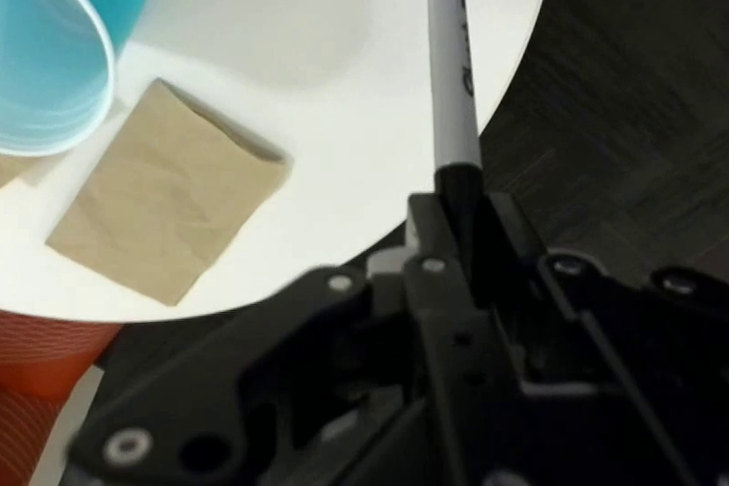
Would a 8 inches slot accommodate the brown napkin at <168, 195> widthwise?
Yes.
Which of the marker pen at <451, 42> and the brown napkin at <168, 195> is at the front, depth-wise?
The marker pen.
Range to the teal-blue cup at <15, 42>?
34.2 centimetres.
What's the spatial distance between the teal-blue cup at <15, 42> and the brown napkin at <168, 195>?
15.0 centimetres.
